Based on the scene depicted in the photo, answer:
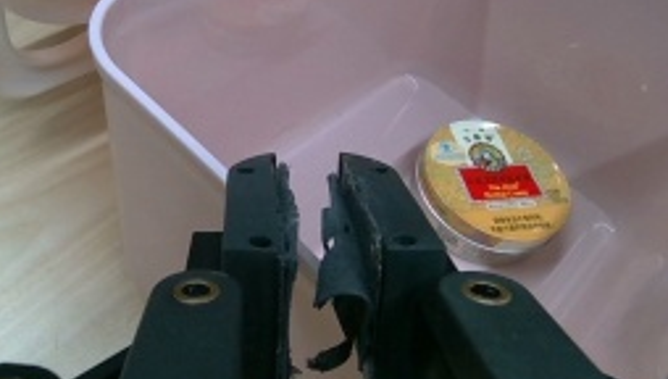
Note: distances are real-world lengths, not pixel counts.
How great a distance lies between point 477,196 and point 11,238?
7.95 inches

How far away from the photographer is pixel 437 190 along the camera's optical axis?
0.855 ft

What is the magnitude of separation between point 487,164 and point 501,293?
208 millimetres

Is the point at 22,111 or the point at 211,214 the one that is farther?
the point at 22,111

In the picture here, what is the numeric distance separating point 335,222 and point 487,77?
0.778 ft

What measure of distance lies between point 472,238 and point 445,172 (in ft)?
0.106

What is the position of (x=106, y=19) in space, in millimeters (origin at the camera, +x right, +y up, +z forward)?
(-55, 41, 132)

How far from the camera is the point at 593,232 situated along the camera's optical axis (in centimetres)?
29.8

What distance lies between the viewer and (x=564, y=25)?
0.893 ft

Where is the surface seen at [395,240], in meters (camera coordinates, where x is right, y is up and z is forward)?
(0.008, -0.007, 0.082)

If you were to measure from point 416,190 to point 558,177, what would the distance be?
0.214 ft

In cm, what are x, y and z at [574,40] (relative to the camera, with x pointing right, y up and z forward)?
(10.8, 6.8, 27.2)

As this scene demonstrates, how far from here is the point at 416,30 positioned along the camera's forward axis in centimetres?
30.4

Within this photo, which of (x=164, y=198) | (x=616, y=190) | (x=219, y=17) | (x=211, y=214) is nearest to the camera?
(x=211, y=214)

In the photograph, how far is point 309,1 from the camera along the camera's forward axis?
21.7cm

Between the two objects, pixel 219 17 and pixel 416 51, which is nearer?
pixel 219 17

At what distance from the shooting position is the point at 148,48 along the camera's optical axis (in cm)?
16.5

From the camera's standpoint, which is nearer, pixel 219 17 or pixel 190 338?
pixel 190 338

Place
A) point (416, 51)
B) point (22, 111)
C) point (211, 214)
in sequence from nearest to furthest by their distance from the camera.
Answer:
point (211, 214)
point (22, 111)
point (416, 51)

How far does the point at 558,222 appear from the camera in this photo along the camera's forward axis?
26.6 centimetres

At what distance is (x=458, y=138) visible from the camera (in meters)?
0.282

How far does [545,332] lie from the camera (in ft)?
0.224

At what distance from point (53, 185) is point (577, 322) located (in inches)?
9.46
